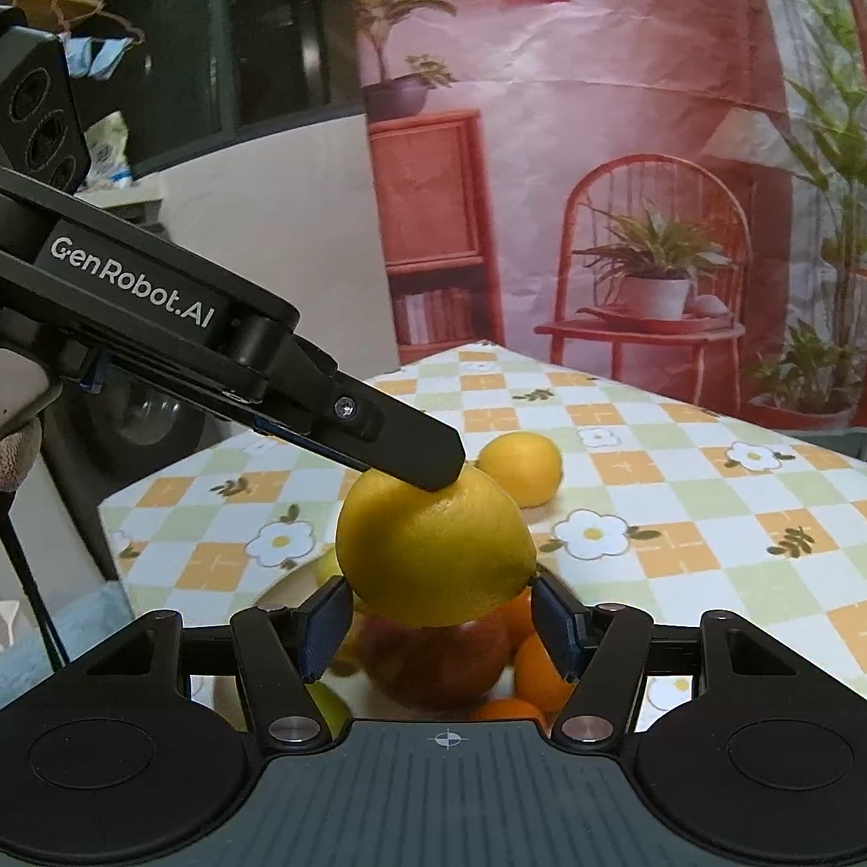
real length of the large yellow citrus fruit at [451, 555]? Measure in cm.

approx. 5.5cm

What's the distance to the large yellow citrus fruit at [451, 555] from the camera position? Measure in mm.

approx. 126mm

